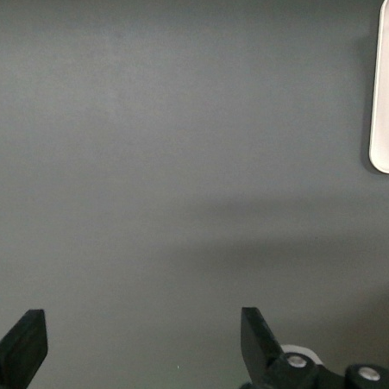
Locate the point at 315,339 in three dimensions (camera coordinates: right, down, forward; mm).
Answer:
(216, 261, 613)

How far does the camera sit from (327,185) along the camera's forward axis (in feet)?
1.83

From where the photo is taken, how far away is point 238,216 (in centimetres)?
56.5

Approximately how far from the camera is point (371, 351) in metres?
0.62

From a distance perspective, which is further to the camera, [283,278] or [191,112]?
[283,278]

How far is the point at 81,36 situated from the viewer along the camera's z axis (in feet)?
1.65

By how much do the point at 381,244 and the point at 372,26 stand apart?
0.34m

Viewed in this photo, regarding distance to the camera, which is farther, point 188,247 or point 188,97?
point 188,247

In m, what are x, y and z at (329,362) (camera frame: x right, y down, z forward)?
(0.244, 0.306, 0.623)

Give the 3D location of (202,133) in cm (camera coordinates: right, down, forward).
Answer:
(1.1, -9.7, 53.7)

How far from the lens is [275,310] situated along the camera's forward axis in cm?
60.0

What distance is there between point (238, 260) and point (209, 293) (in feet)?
0.26

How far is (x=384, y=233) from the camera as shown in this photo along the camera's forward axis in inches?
22.67

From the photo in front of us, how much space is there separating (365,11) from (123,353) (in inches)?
27.00

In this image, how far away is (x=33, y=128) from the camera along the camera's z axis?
527 mm

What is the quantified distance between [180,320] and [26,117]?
43.8cm

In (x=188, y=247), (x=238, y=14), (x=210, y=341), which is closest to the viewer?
(x=238, y=14)

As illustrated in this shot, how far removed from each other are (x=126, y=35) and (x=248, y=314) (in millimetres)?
483

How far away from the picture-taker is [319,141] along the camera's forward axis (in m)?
0.54

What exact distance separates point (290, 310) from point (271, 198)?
0.21 meters

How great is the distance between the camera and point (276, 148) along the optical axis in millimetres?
544

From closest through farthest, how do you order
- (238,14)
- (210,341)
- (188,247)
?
(238,14), (188,247), (210,341)

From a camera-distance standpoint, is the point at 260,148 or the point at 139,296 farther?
the point at 139,296
